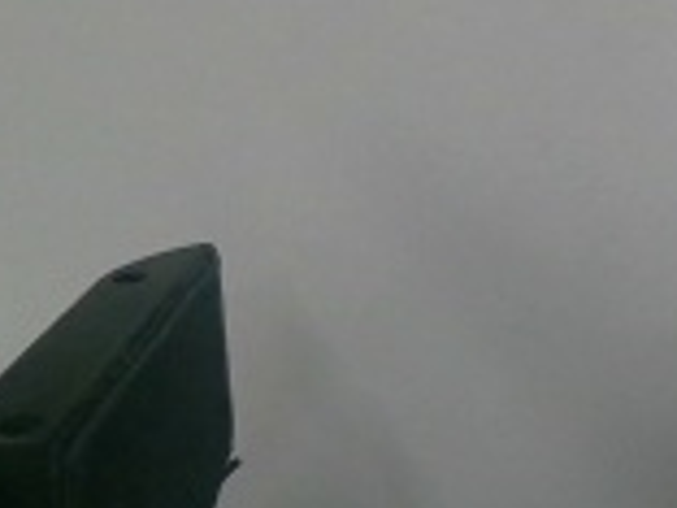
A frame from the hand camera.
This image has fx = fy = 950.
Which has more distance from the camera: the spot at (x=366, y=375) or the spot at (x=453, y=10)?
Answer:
spot at (x=453, y=10)
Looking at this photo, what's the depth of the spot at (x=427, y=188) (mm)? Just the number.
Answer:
137
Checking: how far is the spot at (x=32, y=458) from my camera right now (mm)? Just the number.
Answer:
66
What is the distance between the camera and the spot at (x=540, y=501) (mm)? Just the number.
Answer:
111
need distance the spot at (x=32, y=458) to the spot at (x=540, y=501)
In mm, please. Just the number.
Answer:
65
